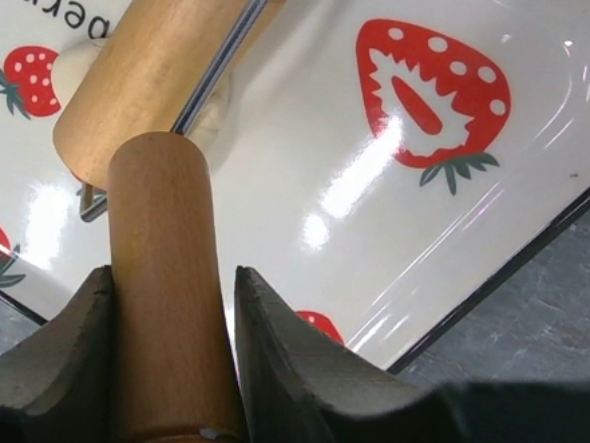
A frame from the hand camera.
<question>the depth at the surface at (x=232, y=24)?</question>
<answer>about 0.172 m</answer>
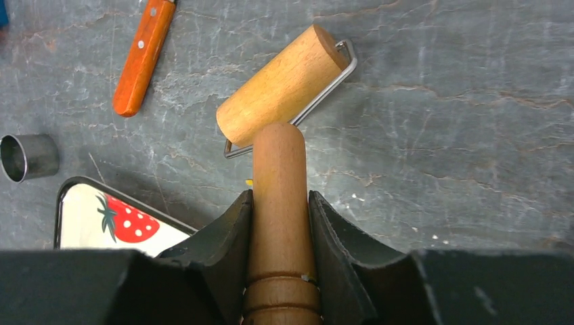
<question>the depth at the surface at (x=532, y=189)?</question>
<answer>about 0.174 m</answer>
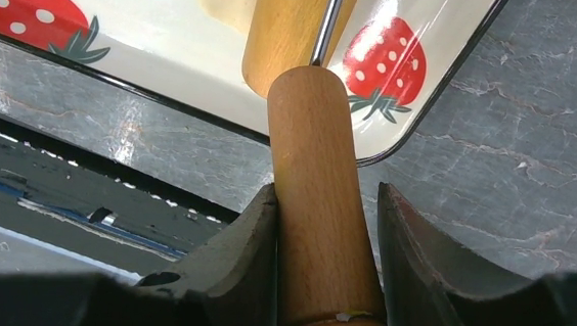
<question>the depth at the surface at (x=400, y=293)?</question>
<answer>about 0.104 m</answer>
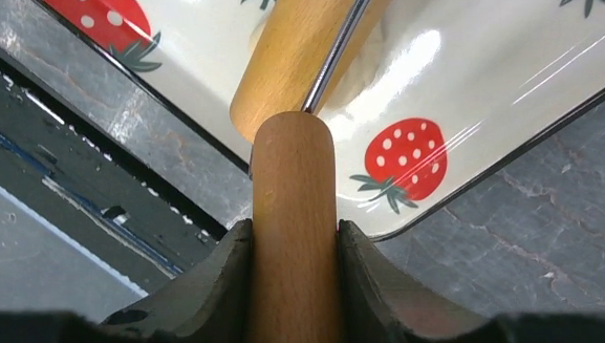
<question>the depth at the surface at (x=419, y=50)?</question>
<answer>about 0.225 m</answer>
